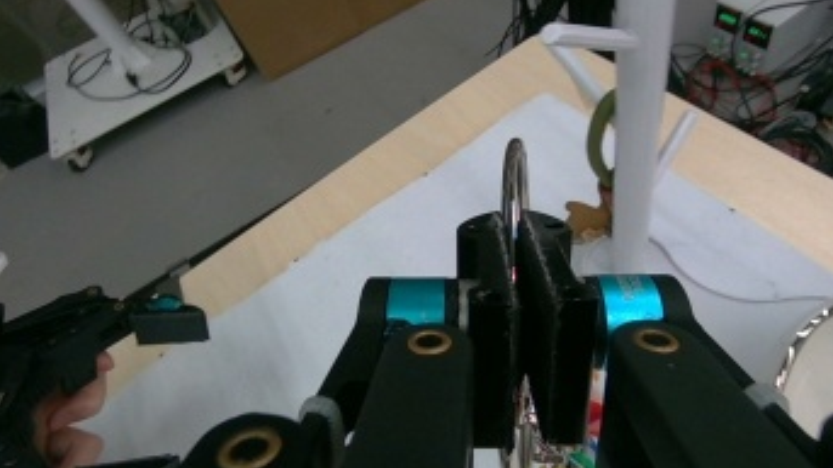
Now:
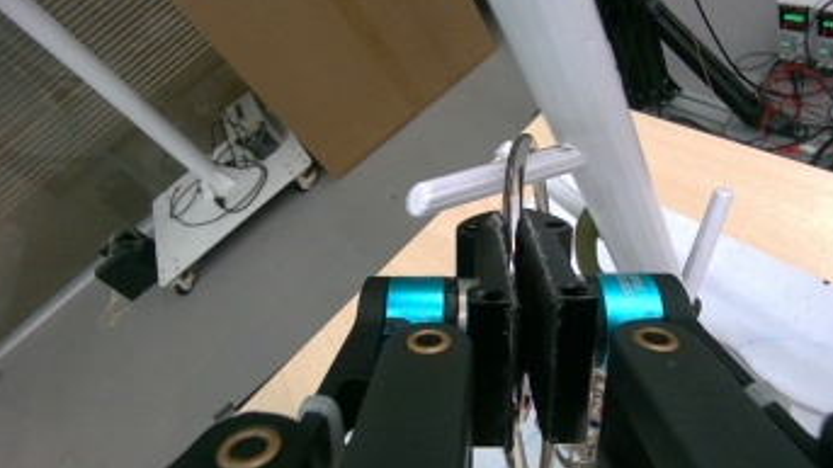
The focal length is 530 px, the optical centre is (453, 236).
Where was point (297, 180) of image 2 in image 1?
[224, 73]
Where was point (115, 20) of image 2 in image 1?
out of view
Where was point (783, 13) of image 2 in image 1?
[719, 12]
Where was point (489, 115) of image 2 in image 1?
[436, 48]
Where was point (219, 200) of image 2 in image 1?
[132, 77]
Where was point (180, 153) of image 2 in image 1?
[90, 15]
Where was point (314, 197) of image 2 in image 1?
[241, 95]
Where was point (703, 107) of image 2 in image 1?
hidden
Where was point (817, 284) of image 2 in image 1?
[725, 211]
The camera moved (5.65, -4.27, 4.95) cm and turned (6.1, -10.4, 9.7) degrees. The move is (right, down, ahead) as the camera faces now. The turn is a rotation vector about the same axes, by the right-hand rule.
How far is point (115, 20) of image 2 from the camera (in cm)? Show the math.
Match in image 1: out of view, so can't triangulate
Estimated depth: about 181.7 cm
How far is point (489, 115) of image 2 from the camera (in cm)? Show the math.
Match in image 1: (436, 48)
Lens distortion: small
Without the rotation = (436, 48) rotated by (-6.1, 10.4, -9.7) degrees = (505, 106)
Parallax in x = 505 - 489 = 16 px
Pixels from centre = 505 - 453 = 52 px
Depth = (focal length * move right - pixels from centre * move ahead) / parallax = (530 * 5.65 - 52 * 4.95) / 16 = (2994.5 - 257.4) / 16 = 2737.1 / 16 = 171.1 cm
